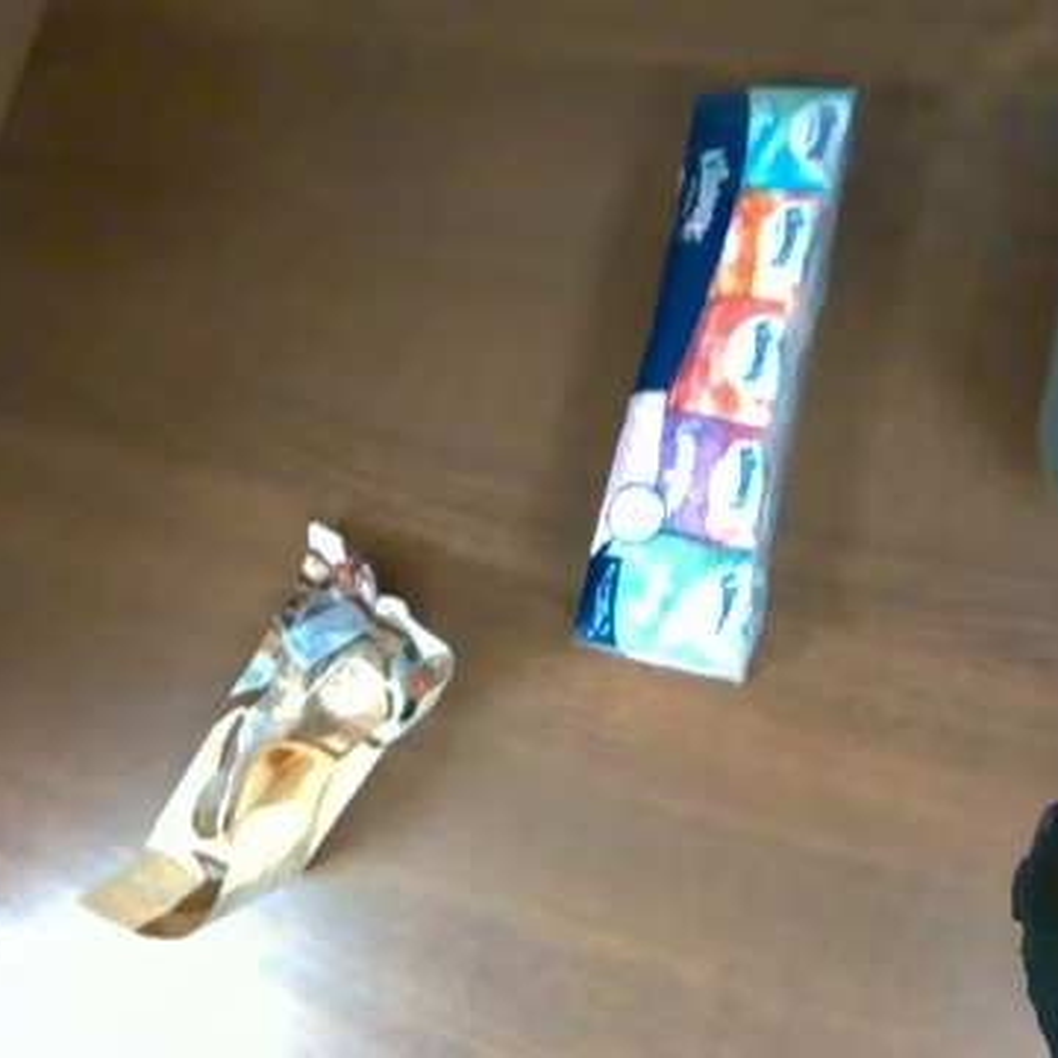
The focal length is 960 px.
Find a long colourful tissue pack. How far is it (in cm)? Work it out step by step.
Location: (695, 489)
Opposite edges: (660, 662), (775, 89)
Apparent size = sqrt((775 - 660)^2 + (662 - 89)^2) = 584 px
Actual size: about 26.6 cm
Depth = focal length * actual size / apparent size = 960 * 26.6 / 584 = 43.7 cm
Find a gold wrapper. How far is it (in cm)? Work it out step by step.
Location: (342, 686)
Opposite edges: (176, 936), (383, 598)
Apparent size = sqrt((383 - 176)^2 + (936 - 598)^2) = 396 px
Actual size: about 17.8 cm
Depth = focal length * actual size / apparent size = 960 * 17.8 / 396 = 43.2 cm
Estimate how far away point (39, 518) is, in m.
0.56
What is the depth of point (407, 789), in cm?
47.4
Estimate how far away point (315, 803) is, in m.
0.45
